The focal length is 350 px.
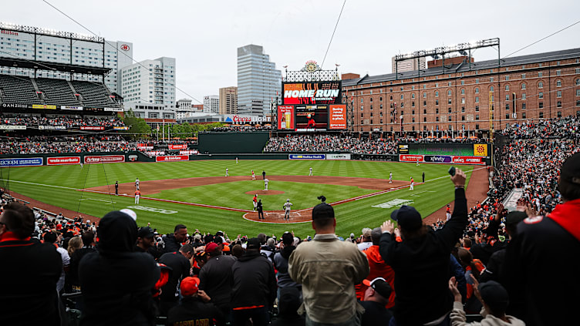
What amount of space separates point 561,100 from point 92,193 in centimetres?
9316

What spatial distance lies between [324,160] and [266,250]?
6129cm

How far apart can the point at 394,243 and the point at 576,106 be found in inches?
3750

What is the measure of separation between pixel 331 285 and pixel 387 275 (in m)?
1.55

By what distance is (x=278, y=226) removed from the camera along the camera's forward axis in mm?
21188

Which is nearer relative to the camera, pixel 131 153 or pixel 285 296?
pixel 285 296

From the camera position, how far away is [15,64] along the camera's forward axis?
7231 centimetres

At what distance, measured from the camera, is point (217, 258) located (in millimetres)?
5496

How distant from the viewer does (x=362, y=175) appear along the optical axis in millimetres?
45719

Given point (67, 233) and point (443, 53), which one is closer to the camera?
point (67, 233)

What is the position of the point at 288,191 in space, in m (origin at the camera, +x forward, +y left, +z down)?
(33.91, 0.19, 2.76)

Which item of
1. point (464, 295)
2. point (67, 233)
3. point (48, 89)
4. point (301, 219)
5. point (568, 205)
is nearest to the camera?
point (568, 205)

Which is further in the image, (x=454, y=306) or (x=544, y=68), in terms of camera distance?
(x=544, y=68)

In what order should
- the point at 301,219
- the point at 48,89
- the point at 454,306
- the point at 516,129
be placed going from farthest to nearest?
the point at 48,89, the point at 516,129, the point at 301,219, the point at 454,306

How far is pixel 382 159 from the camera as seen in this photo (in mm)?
65438

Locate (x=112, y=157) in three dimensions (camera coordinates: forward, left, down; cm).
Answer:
(6138, 3110, -94)

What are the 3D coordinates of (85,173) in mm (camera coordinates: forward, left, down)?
(46750, 27286, 1336)

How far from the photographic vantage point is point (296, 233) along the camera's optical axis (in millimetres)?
19500

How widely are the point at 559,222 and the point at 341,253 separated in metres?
1.98

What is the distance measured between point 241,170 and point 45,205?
92.7ft

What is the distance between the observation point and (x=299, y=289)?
5602mm

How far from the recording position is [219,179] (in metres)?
43.1

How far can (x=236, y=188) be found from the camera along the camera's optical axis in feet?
116
